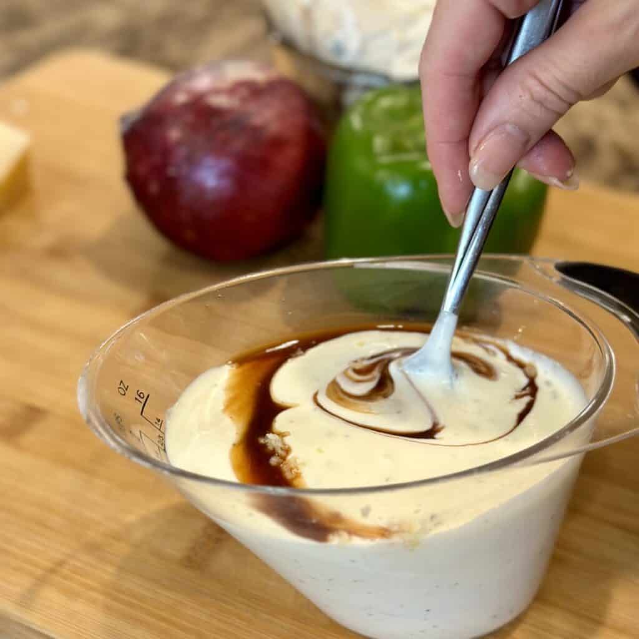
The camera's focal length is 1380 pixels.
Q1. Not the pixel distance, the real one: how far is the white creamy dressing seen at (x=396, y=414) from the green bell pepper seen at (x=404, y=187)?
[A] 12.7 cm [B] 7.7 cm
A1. [A] 12.7 cm

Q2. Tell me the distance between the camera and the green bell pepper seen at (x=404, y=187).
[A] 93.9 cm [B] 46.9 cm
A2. [B] 46.9 cm

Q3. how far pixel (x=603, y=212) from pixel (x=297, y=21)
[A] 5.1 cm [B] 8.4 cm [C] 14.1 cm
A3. [C] 14.1 cm

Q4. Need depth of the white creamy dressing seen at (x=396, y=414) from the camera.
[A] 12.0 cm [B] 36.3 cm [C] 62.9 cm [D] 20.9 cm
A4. [B] 36.3 cm

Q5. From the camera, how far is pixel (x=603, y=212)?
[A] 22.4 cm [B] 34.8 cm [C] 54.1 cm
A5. [C] 54.1 cm

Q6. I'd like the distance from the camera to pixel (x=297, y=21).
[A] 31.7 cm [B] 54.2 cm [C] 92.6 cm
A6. [B] 54.2 cm

